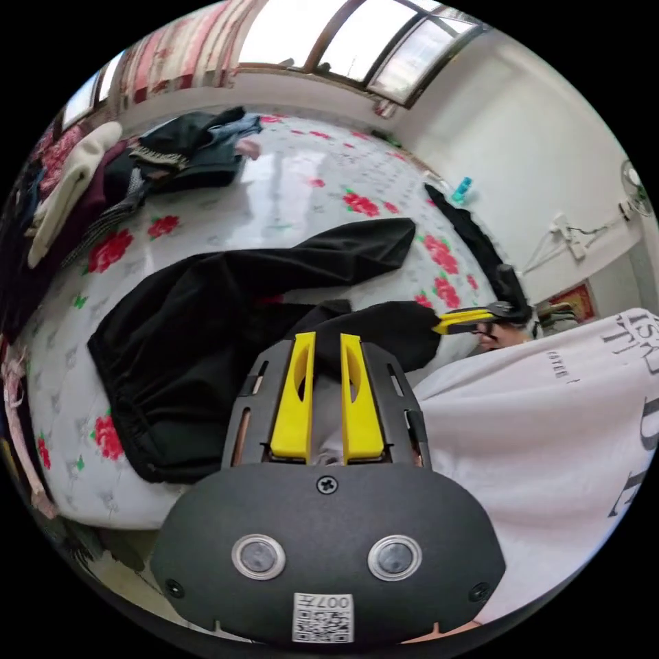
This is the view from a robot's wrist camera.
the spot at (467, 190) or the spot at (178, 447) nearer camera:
spot at (178, 447)
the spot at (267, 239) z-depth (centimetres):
42.7
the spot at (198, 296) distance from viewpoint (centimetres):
24.4
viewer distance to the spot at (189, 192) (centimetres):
39.5
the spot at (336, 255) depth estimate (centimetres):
39.8
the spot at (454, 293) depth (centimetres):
66.9
